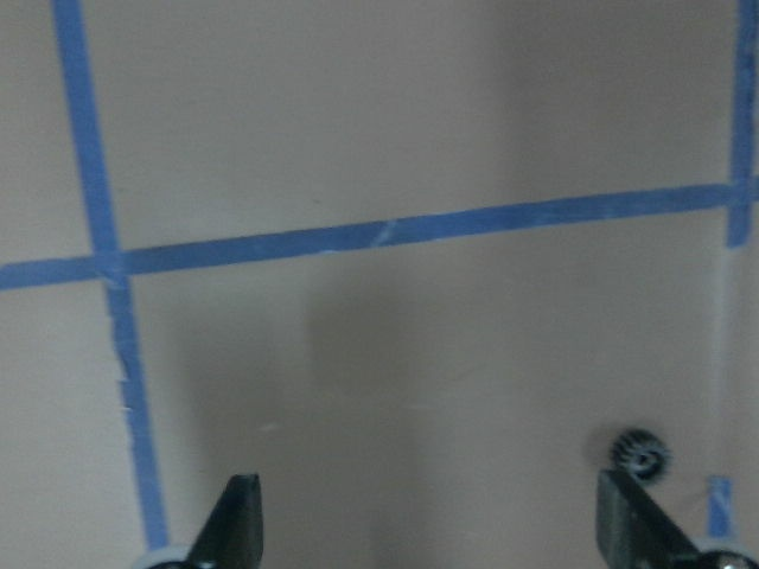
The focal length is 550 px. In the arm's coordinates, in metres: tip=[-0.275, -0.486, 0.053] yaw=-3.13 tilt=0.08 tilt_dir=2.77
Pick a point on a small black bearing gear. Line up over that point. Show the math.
Small black bearing gear: pixel (642, 455)
Spot straight below the gripper: (400, 401)
Gap right in the image ~ 0.104 m
Gap up in the image ~ -0.028 m
Image right, in the arm's axes = (cos(yaw), sin(yaw)) = (cos(-3.13), sin(-3.13)) = (-1.000, -0.012)
Image up, in the arm's axes = (-sin(yaw), cos(yaw)) = (0.012, -1.000)
Move = gap right * image right + gap up * image up = 0.104 * (-1.000, -0.012) + (-0.028) * (0.012, -1.000) = (-0.104, 0.027) m
New position = tip + move = (-0.275, -0.486) + (-0.104, 0.027) = (-0.379, -0.459) m
Length of the move = sqrt((-0.104)**2 + 0.027**2) = 0.107 m
Lined up to begin with (within 0.02 m)? 0.107 >= 0.02, so no
